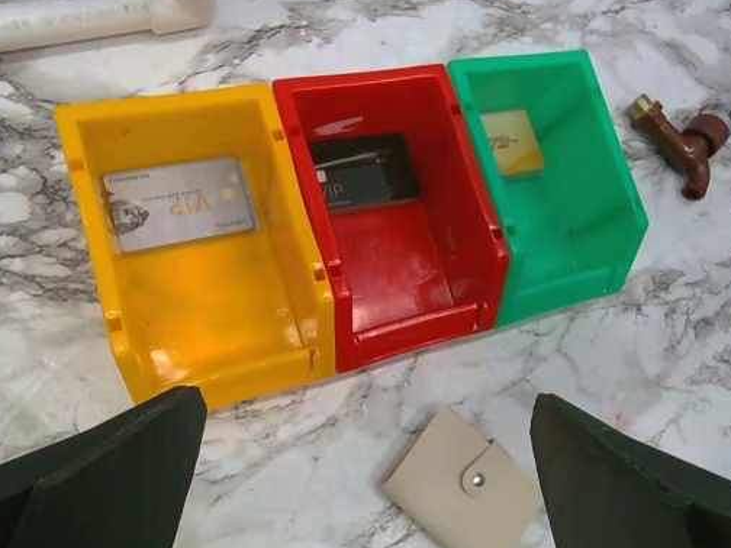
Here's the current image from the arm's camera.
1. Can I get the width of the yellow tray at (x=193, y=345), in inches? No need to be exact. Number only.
5
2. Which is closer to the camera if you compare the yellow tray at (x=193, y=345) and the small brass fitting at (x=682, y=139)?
yellow tray
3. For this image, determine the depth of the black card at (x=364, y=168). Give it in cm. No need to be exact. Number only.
42
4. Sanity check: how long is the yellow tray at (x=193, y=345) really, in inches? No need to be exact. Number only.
7
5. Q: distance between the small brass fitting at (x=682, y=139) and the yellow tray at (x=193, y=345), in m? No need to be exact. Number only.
0.46
